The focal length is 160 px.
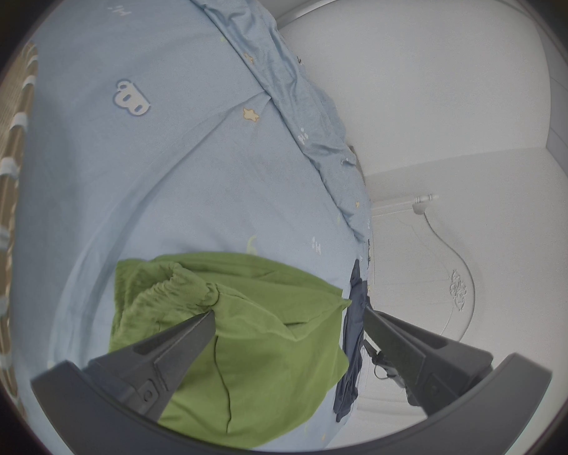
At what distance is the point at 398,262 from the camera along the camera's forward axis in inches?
34.74

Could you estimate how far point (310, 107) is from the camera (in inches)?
14.56

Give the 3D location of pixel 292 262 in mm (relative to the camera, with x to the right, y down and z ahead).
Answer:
(16, 63, 291)

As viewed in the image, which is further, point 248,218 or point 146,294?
point 248,218

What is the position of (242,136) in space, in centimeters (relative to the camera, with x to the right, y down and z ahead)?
(-6.5, -14.3, 23.2)

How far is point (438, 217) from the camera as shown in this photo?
849mm

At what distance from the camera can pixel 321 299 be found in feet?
0.959

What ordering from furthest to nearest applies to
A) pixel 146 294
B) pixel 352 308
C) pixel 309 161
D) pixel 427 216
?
pixel 427 216, pixel 352 308, pixel 309 161, pixel 146 294

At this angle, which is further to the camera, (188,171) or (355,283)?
(355,283)

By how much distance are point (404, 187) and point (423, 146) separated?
47.0 cm

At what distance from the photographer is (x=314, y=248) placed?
14.51 inches

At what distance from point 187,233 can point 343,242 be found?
52.9 centimetres

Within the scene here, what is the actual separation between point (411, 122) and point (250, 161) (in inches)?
61.83

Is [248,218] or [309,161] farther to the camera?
[309,161]

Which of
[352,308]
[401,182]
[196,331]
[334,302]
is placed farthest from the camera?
[401,182]

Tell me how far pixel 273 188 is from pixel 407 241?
1.067 meters

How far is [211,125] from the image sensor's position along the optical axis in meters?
0.184

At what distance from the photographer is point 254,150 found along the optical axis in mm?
252

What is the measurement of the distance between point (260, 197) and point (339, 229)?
386 millimetres

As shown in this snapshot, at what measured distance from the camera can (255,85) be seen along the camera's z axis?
276mm

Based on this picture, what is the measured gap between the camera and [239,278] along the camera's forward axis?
6.79 inches

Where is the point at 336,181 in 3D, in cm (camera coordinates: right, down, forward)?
(17.1, -15.4, 50.9)

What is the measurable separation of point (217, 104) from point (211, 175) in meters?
0.120
